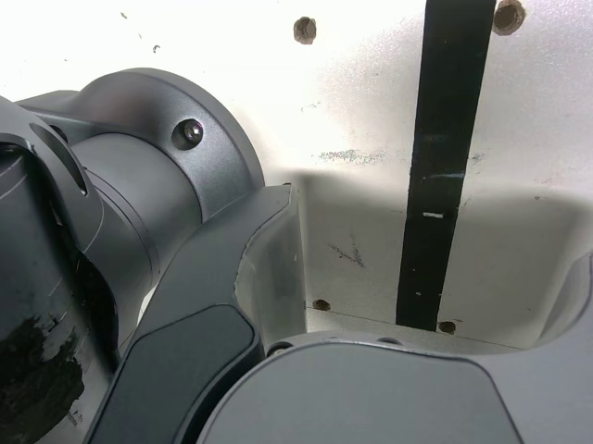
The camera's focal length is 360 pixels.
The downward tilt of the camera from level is 53°.
